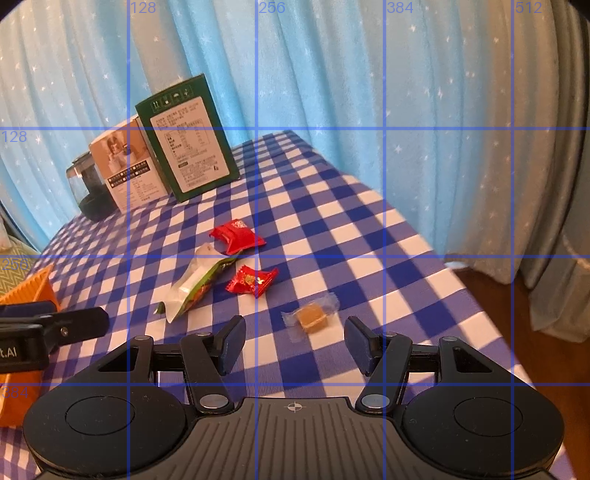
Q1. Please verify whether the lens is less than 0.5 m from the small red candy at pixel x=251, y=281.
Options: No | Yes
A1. Yes

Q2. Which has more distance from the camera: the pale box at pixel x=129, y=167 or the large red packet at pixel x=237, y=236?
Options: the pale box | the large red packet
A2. the pale box

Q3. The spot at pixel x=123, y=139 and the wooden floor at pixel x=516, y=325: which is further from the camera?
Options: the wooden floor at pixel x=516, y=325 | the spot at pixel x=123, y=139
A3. the wooden floor at pixel x=516, y=325

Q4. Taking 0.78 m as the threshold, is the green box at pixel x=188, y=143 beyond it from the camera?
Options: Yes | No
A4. No

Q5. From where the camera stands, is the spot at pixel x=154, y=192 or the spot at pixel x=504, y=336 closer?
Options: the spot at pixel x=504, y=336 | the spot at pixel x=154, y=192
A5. the spot at pixel x=154, y=192

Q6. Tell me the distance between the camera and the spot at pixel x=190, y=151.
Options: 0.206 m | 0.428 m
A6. 0.428 m

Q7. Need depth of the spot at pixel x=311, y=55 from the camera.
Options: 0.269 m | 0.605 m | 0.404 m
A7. 0.605 m

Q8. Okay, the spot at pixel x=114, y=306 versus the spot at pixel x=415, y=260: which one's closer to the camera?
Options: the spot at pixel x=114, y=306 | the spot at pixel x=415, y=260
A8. the spot at pixel x=415, y=260

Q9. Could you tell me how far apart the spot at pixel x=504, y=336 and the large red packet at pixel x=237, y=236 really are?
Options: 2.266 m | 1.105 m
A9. 1.105 m

